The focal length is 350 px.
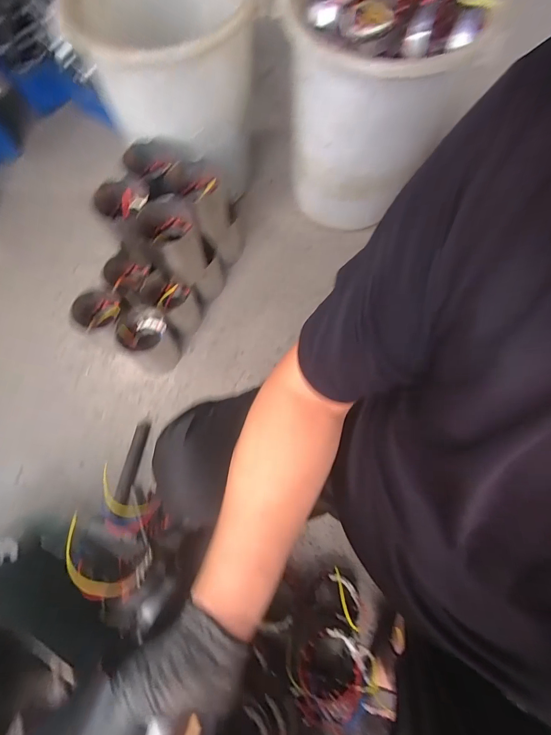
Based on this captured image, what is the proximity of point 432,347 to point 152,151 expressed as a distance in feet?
2.838

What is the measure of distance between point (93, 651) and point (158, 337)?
63.6 cm

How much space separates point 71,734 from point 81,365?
2.457 ft

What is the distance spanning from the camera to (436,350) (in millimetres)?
221

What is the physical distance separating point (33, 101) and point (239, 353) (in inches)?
45.75

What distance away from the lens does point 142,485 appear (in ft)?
2.682

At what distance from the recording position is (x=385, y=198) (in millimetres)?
952

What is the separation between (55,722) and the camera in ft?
1.448

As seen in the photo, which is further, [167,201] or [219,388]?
[219,388]

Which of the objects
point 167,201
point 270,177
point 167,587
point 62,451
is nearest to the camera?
point 167,587

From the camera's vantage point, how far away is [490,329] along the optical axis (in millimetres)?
190

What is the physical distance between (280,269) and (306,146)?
317mm

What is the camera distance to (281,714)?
23.21 inches

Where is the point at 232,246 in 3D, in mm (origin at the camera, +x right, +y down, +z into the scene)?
(-130, -352, 1011)

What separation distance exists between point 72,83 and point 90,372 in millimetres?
922

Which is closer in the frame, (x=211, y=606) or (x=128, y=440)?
(x=211, y=606)

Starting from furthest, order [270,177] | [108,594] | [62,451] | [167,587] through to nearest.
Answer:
[270,177] > [62,451] > [167,587] > [108,594]

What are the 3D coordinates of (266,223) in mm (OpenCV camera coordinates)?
(-32, -430, 1052)

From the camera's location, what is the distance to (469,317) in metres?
0.196

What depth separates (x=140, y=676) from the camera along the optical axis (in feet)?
0.844

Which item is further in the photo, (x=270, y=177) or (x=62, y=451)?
(x=270, y=177)

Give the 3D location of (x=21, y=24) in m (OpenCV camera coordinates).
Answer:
(-0.791, -1.064, 1.039)

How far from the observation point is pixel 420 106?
0.713 metres
